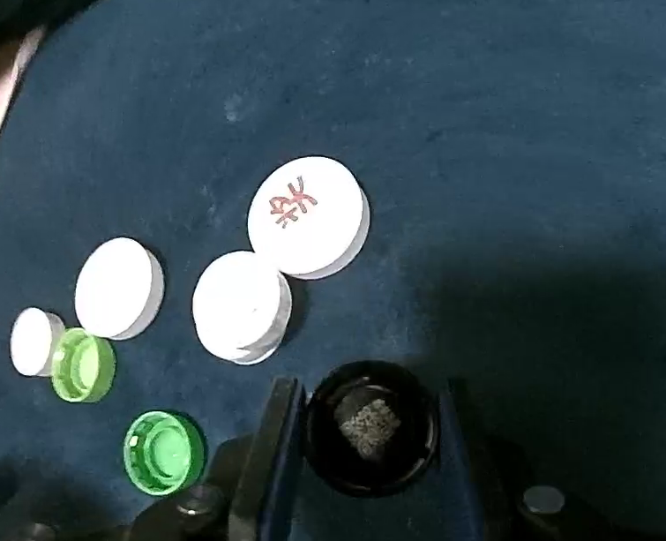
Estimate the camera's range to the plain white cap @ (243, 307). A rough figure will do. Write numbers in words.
eighteen centimetres
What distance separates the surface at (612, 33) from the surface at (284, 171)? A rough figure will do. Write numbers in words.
thirteen centimetres
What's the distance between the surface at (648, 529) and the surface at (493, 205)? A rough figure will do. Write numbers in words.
eleven centimetres
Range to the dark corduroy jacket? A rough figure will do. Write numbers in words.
not in the image
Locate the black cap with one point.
(371, 428)
